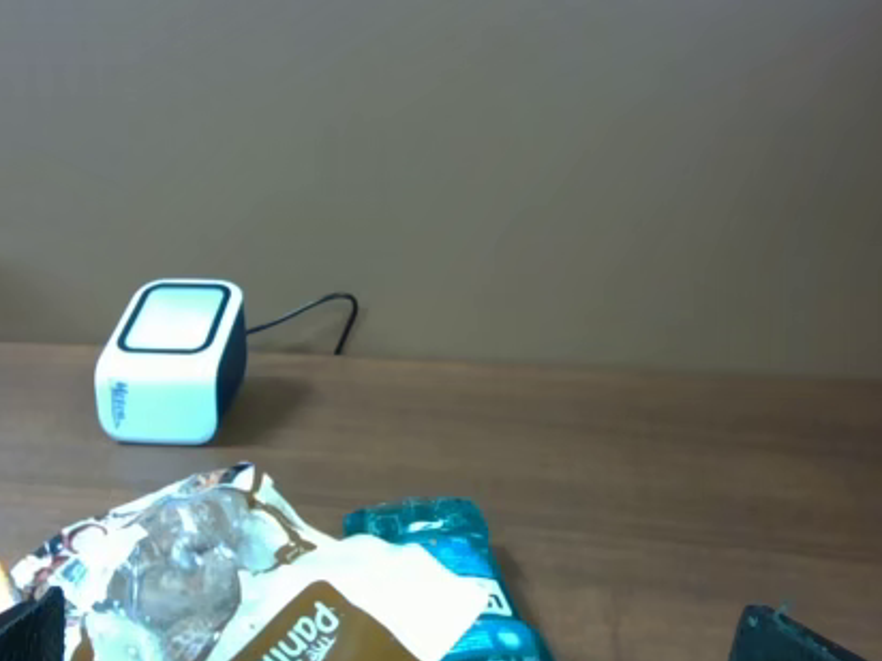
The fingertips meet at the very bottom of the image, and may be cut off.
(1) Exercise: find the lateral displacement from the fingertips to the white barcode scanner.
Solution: Left 0.159 m
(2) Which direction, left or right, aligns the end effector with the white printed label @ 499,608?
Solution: Right
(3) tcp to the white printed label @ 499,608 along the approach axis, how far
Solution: 0.164 m
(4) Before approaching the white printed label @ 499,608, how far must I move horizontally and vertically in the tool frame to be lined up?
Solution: Right 0.044 m, down 0.145 m
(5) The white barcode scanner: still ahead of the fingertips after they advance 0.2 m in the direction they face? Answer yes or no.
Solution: Yes
